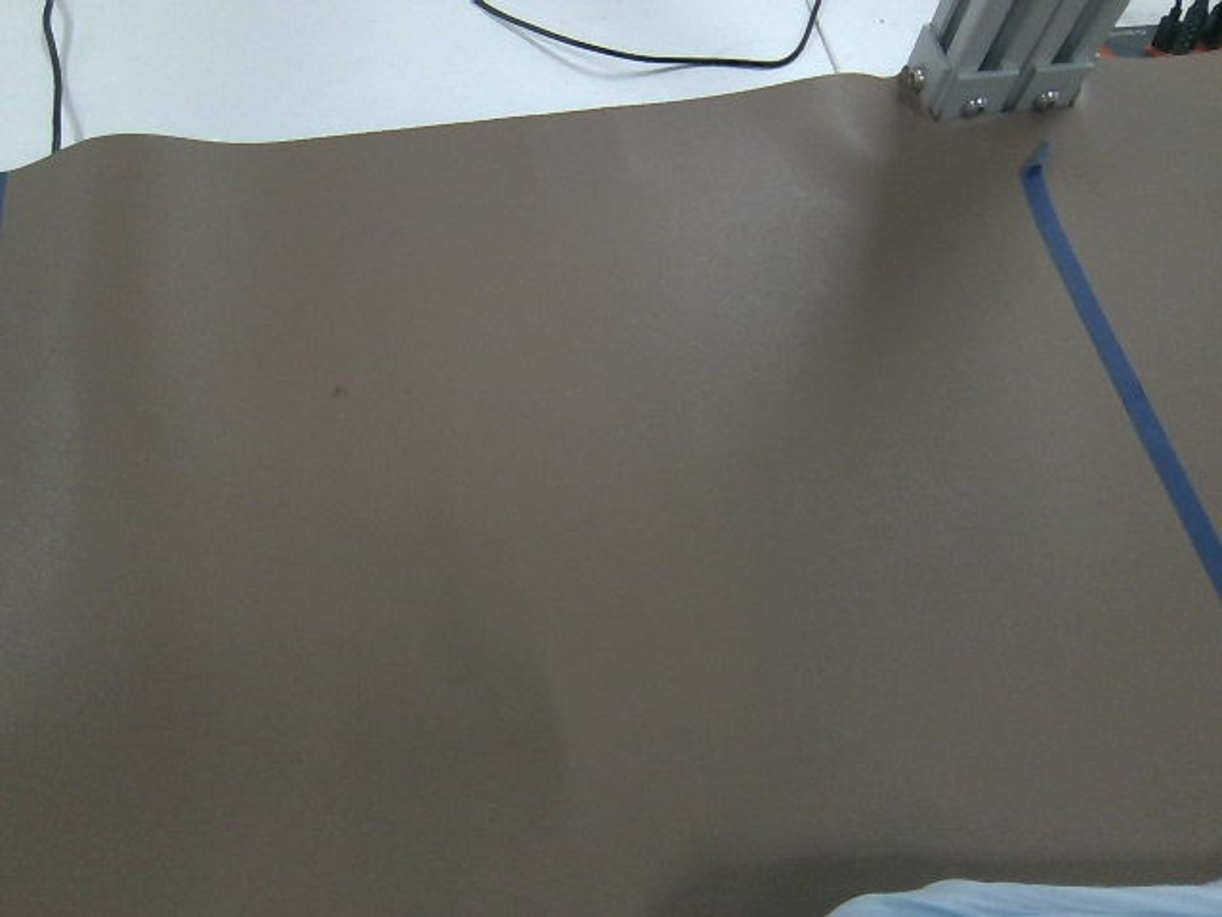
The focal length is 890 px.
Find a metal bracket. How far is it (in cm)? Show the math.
Pixel: (990, 56)
Edges: (909, 60), (1095, 60)
Size in the image = 1095 − 909 = 186 px
Actual size ≈ 7.2 cm
Distance from the camera = focal length × actual size ÷ size in the image = 890 × 7.2 ÷ 186 = 34.5 cm
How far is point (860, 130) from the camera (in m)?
0.37
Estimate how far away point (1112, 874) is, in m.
0.25
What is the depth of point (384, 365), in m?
0.31
